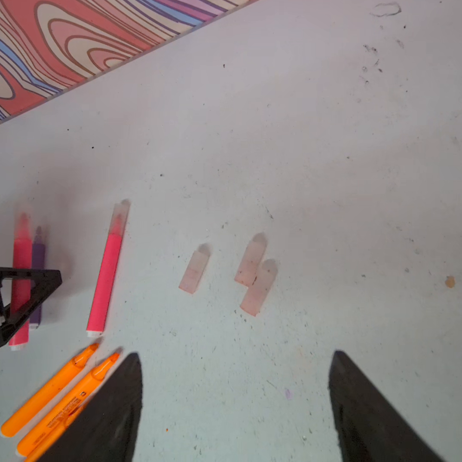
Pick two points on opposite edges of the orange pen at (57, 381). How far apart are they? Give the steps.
Actual size ~ 12.1 cm
Opposite edges: (2, 435), (97, 343)
Size in the image = sqrt((97 - 2)**2 + (435 - 343)**2) = 132 px
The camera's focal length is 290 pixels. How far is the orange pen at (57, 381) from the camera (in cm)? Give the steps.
Depth = focal length * actual size / size in the image = 290 * 12.1 / 132 = 26.6 cm
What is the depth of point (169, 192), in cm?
33.0
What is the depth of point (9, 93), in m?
0.539
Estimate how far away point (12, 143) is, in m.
0.502
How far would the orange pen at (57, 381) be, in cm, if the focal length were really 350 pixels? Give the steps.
Depth = focal length * actual size / size in the image = 350 * 12.1 / 132 = 32.1 cm
